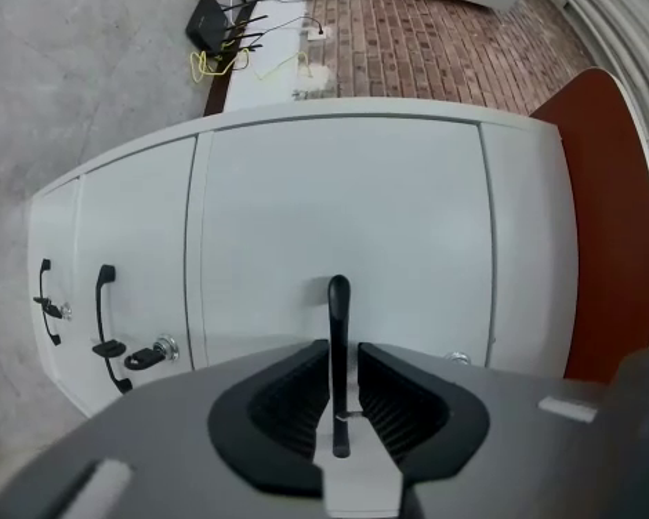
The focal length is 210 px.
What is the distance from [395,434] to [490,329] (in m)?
0.083

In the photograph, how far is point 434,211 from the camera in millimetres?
109

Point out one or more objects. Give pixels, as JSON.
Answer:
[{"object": "key lock", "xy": [149, 356]}, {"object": "dark red panel", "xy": [612, 211]}, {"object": "thin black drawer handle", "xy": [337, 305]}]

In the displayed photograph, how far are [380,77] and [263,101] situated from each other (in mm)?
475

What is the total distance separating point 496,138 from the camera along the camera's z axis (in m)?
0.098

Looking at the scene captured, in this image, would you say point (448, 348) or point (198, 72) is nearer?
point (448, 348)

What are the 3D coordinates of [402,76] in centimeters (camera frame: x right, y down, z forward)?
(30.0, -72.8, 61.9)

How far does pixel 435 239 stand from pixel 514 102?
3.596 feet

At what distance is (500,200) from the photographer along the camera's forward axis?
3.95 inches

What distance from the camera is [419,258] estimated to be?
11.0 centimetres

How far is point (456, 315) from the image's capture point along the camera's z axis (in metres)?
0.101

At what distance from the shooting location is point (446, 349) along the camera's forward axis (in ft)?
0.377

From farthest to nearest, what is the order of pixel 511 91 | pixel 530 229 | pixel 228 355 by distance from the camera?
pixel 511 91 > pixel 228 355 > pixel 530 229

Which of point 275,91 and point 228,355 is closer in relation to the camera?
point 228,355

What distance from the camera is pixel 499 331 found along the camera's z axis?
101 mm

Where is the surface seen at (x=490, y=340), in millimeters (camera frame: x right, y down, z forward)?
(100, 52, 102)

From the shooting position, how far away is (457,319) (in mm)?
101

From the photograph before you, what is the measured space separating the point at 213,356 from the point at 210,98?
99.0cm
